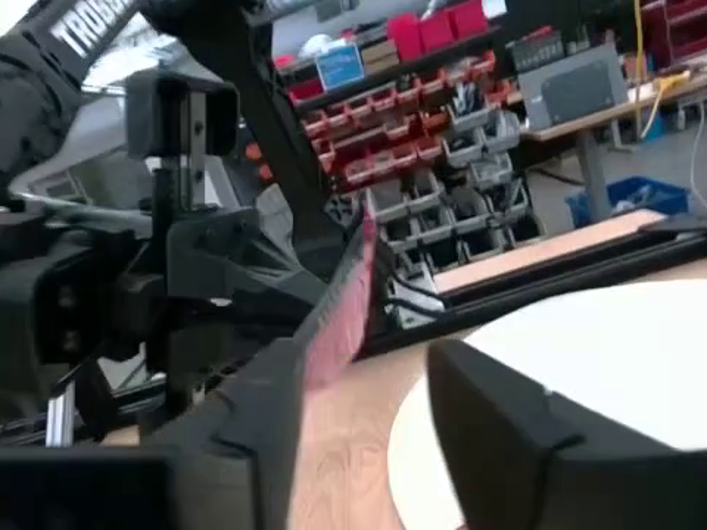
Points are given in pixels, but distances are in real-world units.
As the crow flies, the spot at (321,249) to the spot at (466,130) is 171 cm.
The distance between the lens and the spot at (374,410) is 44 cm.
Seen from the camera, of the spot at (466,130) and the spot at (488,476) the further one is the spot at (466,130).
